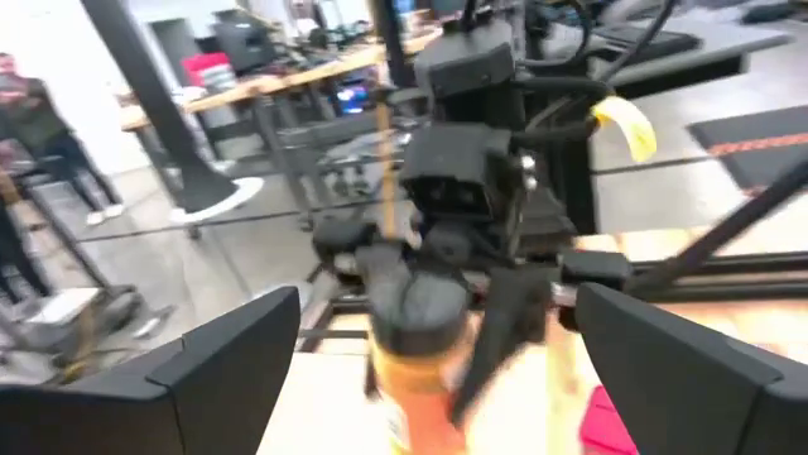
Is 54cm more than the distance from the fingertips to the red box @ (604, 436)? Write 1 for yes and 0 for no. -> 1
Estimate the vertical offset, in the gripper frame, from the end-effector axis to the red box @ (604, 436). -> 22.7cm down
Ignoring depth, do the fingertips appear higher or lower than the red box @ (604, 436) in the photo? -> higher
